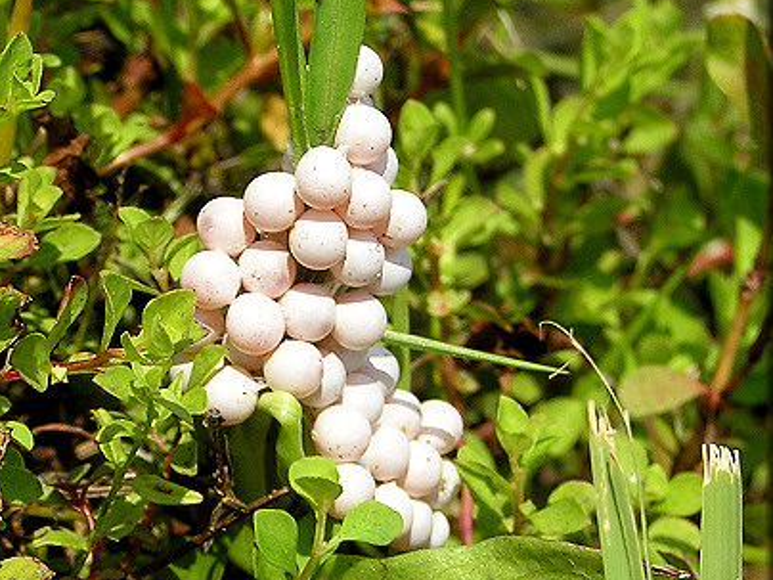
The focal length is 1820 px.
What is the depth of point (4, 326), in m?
0.135
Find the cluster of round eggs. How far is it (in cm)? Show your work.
Position in the image: (330, 314)
Edges: (287, 157), (395, 544)
Size in pixels = √((395 − 287)² + (544 − 157)²) = 402 px
True size ≈ 3.1 cm
Depth = focal length × true size ÷ size in pixels = 1820 × 3.1 ÷ 402 = 14.0 cm
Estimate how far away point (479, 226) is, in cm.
17.7
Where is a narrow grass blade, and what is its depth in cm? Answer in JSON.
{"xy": [335, 25], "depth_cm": 14.0}
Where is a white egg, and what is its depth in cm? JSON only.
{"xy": [293, 368], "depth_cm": 13.6}
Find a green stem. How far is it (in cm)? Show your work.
Position in the image: (463, 353)
Edges: (383, 335), (565, 372)
Size in pixels = √((565 − 383)² + (372 − 335)²) = 186 px
True size ≈ 1.4 cm
Depth = focal length × true size ÷ size in pixels = 1820 × 1.4 ÷ 186 = 13.7 cm
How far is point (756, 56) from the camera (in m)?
0.185
